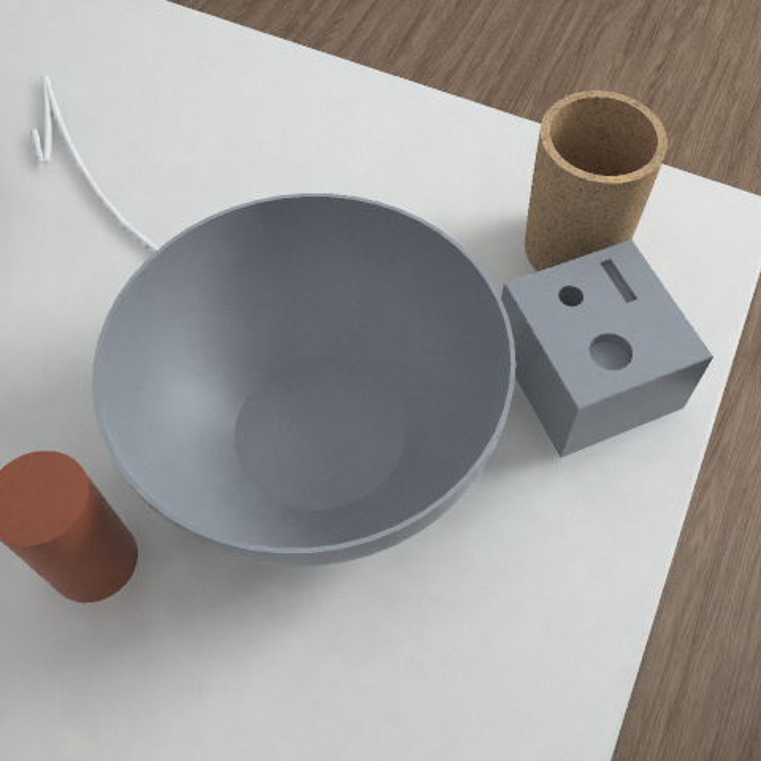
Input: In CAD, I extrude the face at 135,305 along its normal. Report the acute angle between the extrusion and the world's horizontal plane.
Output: 6 degrees
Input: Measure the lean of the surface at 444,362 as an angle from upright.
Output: 43 degrees
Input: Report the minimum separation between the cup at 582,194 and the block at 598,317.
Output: 0.7 cm
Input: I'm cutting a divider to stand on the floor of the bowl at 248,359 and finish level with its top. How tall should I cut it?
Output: 6.3 cm
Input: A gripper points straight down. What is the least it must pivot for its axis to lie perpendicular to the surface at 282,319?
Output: 43 degrees
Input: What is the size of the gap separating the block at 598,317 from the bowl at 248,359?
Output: 1.6 cm
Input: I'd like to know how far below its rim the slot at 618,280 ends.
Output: 0.4 cm
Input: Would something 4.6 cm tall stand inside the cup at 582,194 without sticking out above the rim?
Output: yes
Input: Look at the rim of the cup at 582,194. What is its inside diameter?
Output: 4.6 cm
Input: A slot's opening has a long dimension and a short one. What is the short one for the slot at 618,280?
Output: 0.5 cm
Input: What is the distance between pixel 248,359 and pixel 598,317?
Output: 15.2 cm
